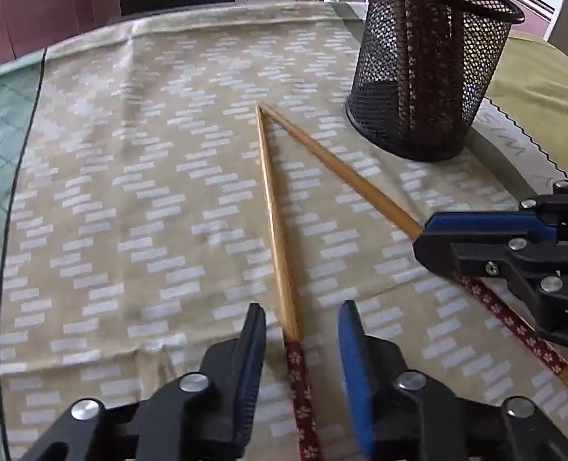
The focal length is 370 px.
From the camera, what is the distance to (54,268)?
0.448ft

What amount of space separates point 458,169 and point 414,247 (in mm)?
75

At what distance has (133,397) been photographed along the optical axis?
0.109 metres

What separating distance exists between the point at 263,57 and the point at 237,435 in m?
0.254

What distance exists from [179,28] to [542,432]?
1.065ft

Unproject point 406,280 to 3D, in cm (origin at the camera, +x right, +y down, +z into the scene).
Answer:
(5.1, 2.1, 14.6)

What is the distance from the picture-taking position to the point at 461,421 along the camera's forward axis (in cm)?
6.2

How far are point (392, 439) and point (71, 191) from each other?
0.175 metres

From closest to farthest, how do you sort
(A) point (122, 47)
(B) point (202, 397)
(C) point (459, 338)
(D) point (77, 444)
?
1. (D) point (77, 444)
2. (B) point (202, 397)
3. (C) point (459, 338)
4. (A) point (122, 47)

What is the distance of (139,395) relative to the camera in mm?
110

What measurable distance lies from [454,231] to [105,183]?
16.3 centimetres

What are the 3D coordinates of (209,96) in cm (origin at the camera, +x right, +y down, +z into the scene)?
(-4.7, -8.4, 21.7)

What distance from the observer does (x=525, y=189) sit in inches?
7.24

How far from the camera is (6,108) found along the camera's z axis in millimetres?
203

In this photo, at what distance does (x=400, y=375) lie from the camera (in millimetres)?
79

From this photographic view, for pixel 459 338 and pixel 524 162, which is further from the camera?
pixel 524 162

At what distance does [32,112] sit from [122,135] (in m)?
0.090

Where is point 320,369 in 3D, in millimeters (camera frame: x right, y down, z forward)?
(13, 49, 122)

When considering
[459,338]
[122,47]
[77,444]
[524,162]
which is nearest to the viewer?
[77,444]

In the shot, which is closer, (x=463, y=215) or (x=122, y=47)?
(x=463, y=215)

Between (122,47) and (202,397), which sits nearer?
(202,397)

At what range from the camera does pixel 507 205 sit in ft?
0.579

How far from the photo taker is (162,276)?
140mm
